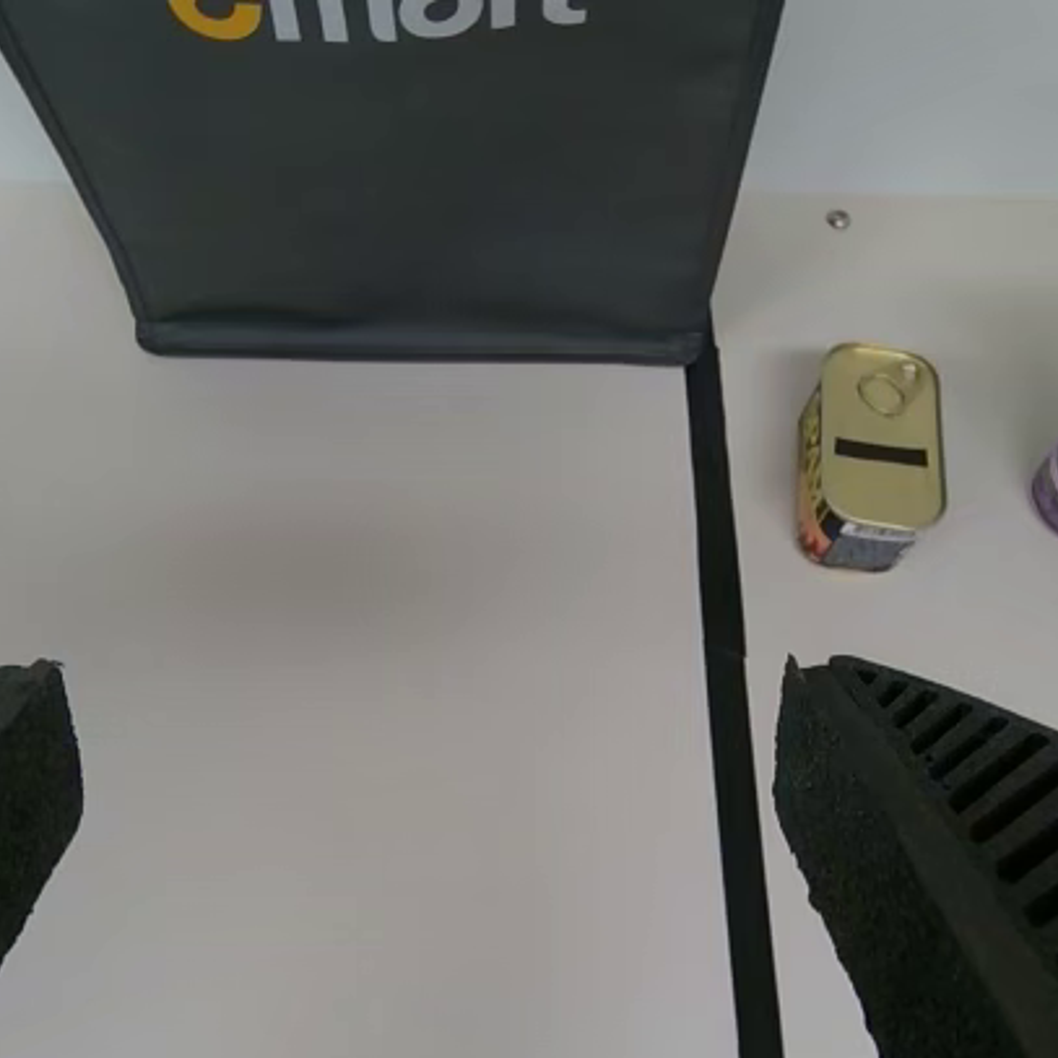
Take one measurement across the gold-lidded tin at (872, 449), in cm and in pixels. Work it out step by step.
Actual size ≈ 10.7 cm
Edge pixels: (872, 347), (872, 570)
Size in the image = 570 - 347 = 223 px
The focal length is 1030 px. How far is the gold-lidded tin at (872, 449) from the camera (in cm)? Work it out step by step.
Distance = focal length * actual size / size in the image = 1030 * 10.7 / 223 = 49.4 cm
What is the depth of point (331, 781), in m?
0.442
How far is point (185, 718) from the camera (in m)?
0.453
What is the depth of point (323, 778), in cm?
44.2
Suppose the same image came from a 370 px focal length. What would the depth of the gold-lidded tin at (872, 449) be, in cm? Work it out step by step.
Distance = focal length * actual size / size in the image = 370 * 10.7 / 223 = 17.8 cm
